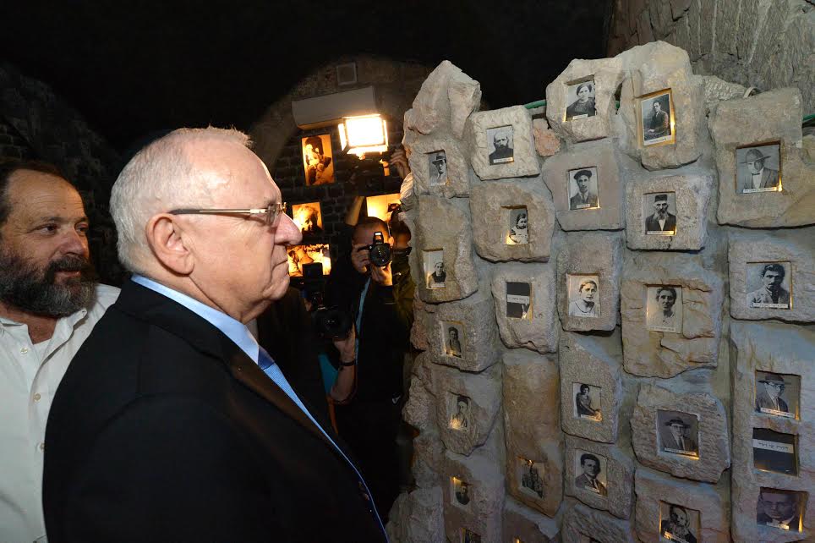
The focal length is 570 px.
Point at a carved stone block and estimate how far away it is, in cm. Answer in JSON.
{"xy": [533, 430], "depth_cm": 121.2}
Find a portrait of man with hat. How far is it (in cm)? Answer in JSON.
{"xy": [757, 168], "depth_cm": 92.8}
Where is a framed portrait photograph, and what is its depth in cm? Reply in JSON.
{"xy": [657, 118], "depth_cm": 99.5}
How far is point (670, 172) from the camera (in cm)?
100.1
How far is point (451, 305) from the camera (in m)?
1.264
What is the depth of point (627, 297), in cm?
105.5
